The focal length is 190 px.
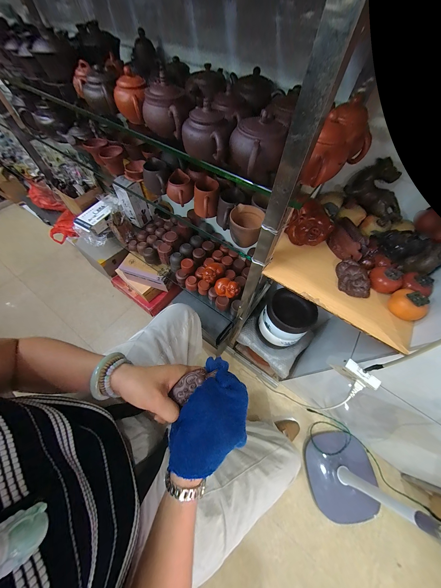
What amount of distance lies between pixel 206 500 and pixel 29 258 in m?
1.793

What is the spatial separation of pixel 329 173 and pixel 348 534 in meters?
1.287

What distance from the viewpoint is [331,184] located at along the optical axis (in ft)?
1.651

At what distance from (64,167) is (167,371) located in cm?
116.4

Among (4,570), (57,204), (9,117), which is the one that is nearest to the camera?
(4,570)

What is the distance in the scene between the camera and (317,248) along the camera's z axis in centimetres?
48.5

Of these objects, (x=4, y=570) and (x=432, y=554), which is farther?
(x=432, y=554)

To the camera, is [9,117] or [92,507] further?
[9,117]

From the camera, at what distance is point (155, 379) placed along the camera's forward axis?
256 mm

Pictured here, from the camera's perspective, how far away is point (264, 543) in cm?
73.4

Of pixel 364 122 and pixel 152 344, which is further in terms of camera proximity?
pixel 152 344

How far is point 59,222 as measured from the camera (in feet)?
3.916

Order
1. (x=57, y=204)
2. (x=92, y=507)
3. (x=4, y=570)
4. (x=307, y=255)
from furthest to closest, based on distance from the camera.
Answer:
(x=57, y=204) → (x=307, y=255) → (x=92, y=507) → (x=4, y=570)

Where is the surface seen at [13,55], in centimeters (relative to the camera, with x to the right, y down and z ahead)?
(-52.9, -60.8, 47.9)

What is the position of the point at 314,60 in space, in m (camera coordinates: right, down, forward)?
(0.088, -0.218, 0.175)

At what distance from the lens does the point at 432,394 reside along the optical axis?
1.994 ft

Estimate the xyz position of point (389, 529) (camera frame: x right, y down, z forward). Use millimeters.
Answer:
(682, 950, 756)

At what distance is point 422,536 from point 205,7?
6.130 feet

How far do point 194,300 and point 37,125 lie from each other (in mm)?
836

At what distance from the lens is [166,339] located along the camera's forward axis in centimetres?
53.7

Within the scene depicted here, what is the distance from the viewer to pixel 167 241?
84.7 cm

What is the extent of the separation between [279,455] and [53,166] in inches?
69.09

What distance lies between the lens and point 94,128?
62.2 cm
